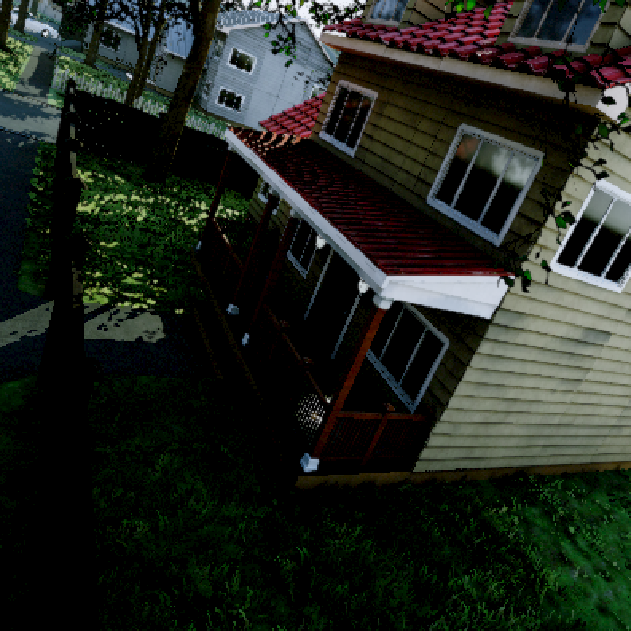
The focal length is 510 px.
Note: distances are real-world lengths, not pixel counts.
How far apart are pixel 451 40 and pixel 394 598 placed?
8.59m

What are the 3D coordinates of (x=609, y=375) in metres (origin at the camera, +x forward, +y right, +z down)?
(8.94, 5.55, 1.13)

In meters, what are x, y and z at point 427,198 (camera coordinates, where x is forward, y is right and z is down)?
(8.55, 1.98, -2.02)

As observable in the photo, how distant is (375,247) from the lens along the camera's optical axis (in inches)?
257

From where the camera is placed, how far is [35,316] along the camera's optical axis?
9.22 m

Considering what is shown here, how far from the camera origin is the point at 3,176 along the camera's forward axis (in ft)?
47.9

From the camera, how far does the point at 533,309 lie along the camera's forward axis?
7.15 meters

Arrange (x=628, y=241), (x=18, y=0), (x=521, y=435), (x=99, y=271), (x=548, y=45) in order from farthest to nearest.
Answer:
(x=18, y=0) → (x=99, y=271) → (x=521, y=435) → (x=628, y=241) → (x=548, y=45)

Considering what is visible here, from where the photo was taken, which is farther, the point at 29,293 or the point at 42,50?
the point at 42,50

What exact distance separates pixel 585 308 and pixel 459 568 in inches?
171

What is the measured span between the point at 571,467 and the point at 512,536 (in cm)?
331

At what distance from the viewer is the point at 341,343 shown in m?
10.3

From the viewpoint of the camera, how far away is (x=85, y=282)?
35.1ft

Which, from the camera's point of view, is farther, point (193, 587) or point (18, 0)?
point (18, 0)

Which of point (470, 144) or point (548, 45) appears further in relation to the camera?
point (470, 144)

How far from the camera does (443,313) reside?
25.7ft

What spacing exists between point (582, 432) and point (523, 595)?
13.1 feet

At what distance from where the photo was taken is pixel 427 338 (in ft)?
26.7

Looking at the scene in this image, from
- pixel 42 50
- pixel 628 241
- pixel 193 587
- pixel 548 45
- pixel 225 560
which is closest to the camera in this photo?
pixel 193 587

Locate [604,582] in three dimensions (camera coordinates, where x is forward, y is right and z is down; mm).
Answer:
(7581, 4590, 4218)

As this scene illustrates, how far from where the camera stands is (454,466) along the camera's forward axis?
8391 millimetres

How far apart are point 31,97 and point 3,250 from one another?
1727cm

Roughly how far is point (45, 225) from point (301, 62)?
34.3 m
